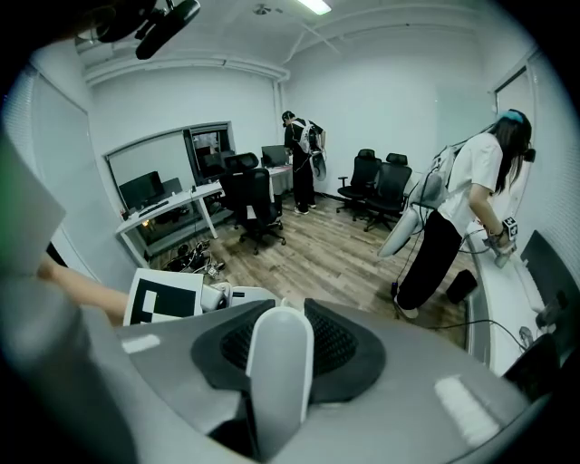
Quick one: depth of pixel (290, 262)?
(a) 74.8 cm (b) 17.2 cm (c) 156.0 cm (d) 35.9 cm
(c) 156.0 cm
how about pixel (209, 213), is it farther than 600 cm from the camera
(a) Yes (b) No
(b) No
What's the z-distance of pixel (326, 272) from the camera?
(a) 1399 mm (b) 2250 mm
(a) 1399 mm
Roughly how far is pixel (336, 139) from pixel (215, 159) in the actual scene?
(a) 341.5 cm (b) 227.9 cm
(b) 227.9 cm
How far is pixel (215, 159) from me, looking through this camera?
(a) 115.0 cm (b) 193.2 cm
(b) 193.2 cm
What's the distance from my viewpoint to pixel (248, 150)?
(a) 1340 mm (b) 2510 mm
(b) 2510 mm
